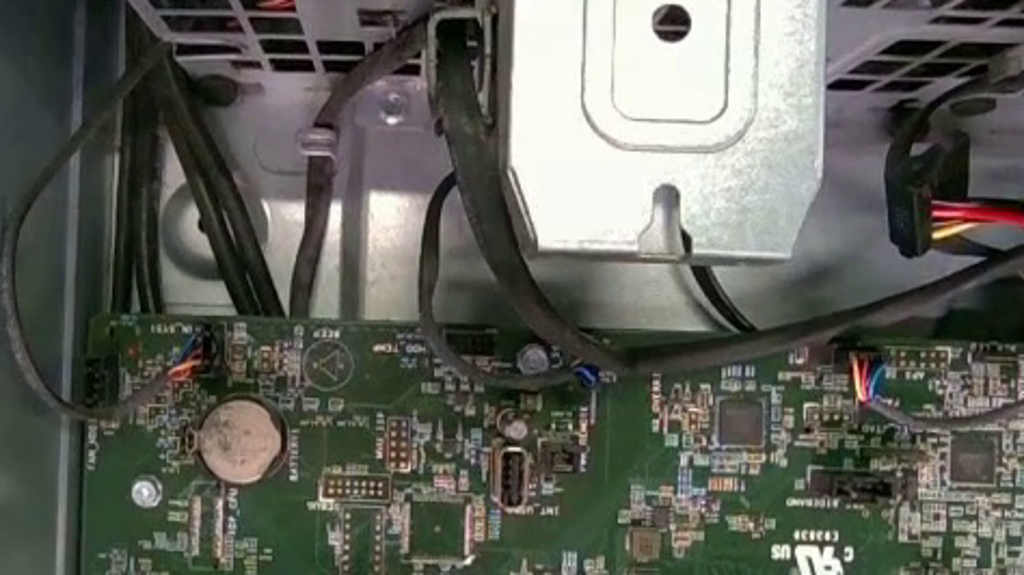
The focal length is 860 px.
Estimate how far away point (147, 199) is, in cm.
22.7
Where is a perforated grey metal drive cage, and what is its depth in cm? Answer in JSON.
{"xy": [668, 31], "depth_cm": 13.1}
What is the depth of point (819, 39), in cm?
12.9
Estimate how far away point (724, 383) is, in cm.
21.1
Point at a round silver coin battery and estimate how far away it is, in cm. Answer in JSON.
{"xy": [238, 442], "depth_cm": 20.5}
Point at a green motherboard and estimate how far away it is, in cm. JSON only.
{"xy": [424, 528], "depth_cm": 21.1}
